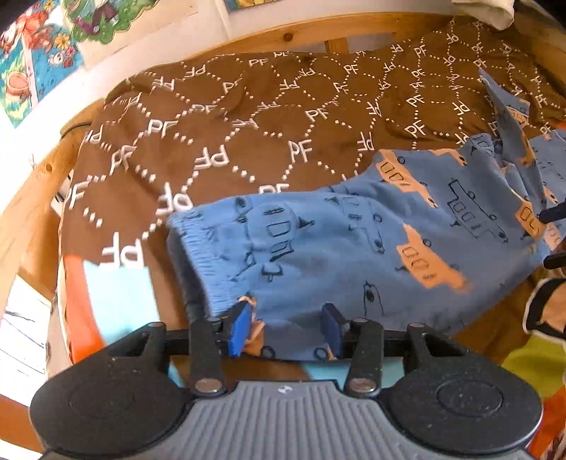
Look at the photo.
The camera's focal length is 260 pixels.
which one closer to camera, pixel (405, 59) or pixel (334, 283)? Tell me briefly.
Out of pixel (405, 59) and pixel (334, 283), closest to the camera is pixel (334, 283).
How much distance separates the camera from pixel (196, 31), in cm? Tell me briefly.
From where the picture was taken, pixel (196, 31) is about 37.9 cm away.
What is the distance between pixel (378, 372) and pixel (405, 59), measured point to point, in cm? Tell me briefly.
The real-world distance between pixel (378, 372) and pixel (405, 59) is approximately 60.5 cm.
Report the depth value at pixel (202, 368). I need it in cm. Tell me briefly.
In this image, the depth of pixel (202, 368) is roughly 6.5 cm.
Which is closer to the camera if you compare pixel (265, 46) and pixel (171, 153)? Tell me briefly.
Of pixel (265, 46) and pixel (171, 153), the lower depth value goes to pixel (171, 153).
